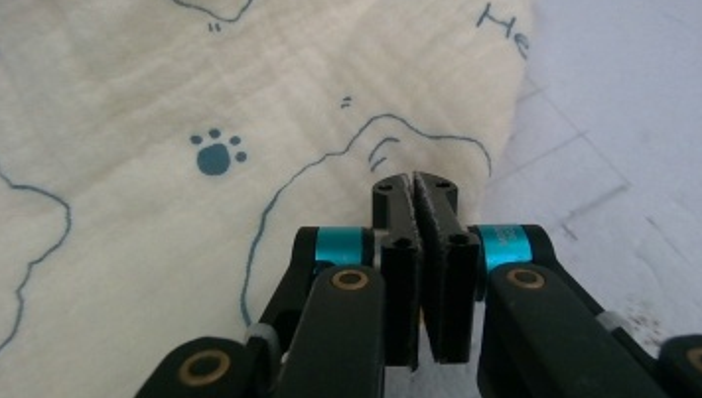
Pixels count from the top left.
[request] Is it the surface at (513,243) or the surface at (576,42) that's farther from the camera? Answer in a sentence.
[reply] It would be the surface at (576,42).
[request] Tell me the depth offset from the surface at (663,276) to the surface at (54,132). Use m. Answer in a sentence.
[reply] The surface at (54,132) is 0.044 m farther back.
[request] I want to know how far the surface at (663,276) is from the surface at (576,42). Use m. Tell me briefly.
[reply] Looks like 0.082 m.
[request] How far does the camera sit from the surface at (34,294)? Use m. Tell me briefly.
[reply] 0.120 m from the camera.
